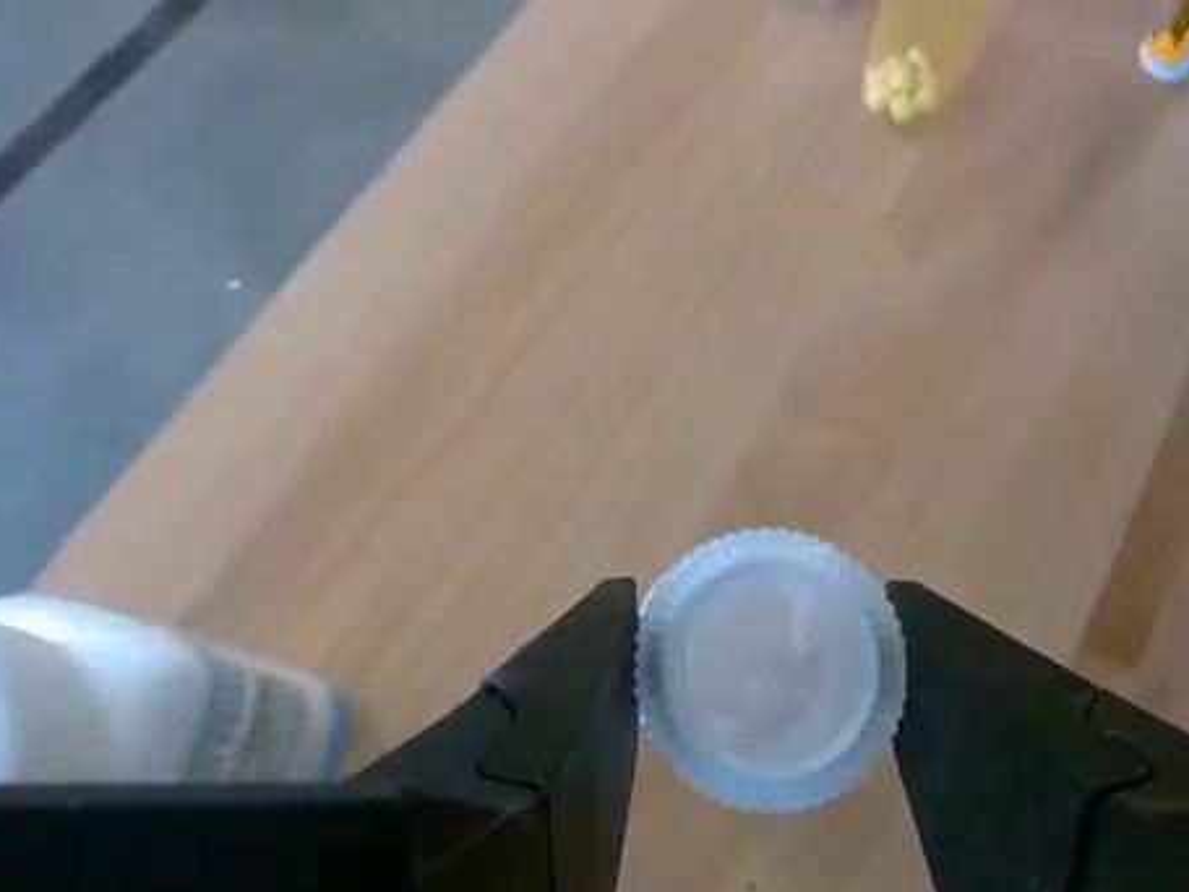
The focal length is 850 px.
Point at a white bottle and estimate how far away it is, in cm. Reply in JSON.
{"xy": [43, 689], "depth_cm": 9.4}
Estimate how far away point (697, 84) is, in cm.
22.4
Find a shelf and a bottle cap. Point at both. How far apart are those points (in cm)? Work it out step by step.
Shelf: at (645, 314), depth ≈ 20.0 cm
Bottle cap: at (770, 669), depth ≈ 9.3 cm
Gap in the image plane ≈ 6.3 cm
Depth gap = 20.0 - 9.3 = 10.7 cm
Distance = √(gap in the image plane² + depth gap²) = √(6.3² + 10.7²) = 12.4 cm
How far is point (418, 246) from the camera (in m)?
0.207
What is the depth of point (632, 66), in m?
0.226
